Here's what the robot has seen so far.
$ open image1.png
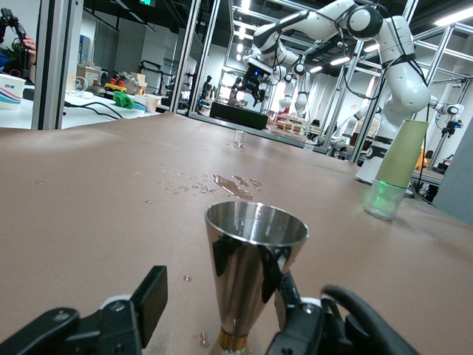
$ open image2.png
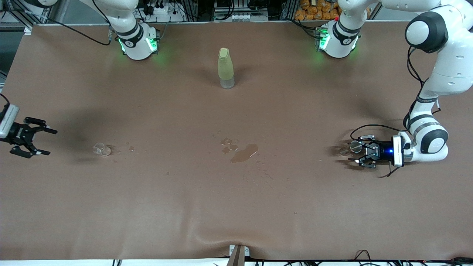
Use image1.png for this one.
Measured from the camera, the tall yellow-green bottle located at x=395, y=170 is 650 mm away.
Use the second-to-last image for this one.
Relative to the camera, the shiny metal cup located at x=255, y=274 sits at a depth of 139 mm.
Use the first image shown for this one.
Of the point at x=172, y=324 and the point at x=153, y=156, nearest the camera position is the point at x=172, y=324.
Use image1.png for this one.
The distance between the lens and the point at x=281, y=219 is 178 mm.
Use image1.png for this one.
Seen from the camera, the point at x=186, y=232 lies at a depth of 357 mm.
